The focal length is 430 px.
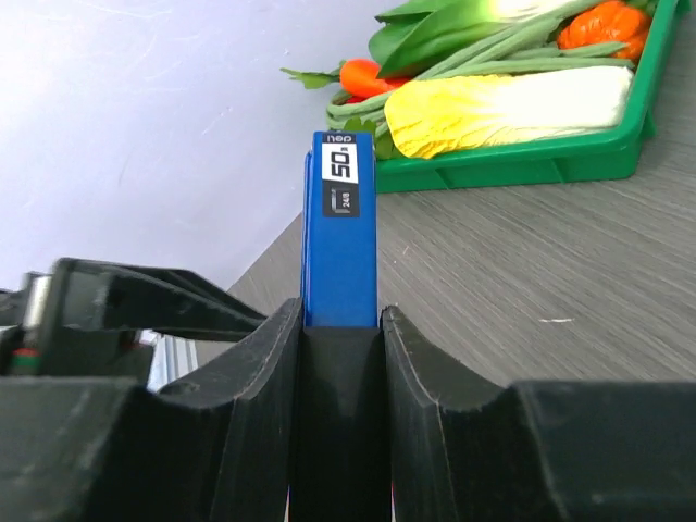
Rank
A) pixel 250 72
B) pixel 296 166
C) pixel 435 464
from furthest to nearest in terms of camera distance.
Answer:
1. pixel 296 166
2. pixel 250 72
3. pixel 435 464

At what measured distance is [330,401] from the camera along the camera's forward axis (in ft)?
0.383

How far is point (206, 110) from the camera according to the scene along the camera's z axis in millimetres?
600

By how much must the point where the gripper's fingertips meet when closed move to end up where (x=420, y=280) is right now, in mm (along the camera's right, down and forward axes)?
(75, 2, 287)

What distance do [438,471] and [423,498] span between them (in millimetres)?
17

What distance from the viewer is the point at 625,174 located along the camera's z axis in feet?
1.123

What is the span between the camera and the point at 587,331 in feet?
1.001

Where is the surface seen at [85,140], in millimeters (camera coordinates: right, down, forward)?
(-354, -160, 565)

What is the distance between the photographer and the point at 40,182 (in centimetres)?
57.1

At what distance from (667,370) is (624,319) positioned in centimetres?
4.2

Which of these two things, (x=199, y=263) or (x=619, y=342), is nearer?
(x=619, y=342)

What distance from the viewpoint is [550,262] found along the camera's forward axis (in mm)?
352

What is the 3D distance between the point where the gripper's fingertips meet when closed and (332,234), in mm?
29

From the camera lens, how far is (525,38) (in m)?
0.379

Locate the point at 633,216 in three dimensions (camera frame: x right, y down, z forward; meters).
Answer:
(0.220, -0.034, 0.327)

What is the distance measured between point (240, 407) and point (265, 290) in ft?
1.840

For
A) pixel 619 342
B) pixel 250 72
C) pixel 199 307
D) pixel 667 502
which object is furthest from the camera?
pixel 250 72

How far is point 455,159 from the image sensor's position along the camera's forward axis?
40.2 centimetres

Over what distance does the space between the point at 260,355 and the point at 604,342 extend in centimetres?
28.2

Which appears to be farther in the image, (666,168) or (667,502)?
(666,168)

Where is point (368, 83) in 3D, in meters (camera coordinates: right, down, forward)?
(0.022, -0.211, 0.504)

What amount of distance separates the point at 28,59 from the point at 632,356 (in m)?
0.682

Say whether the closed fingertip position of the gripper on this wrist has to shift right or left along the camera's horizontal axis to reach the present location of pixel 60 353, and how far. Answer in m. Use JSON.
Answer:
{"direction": "left", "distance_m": 0.101}

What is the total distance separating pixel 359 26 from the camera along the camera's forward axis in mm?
616

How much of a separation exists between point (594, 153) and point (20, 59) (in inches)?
24.50

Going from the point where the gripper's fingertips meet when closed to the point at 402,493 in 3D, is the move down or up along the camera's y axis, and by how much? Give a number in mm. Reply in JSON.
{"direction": "down", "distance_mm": 37}

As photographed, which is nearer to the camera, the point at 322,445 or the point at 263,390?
the point at 263,390
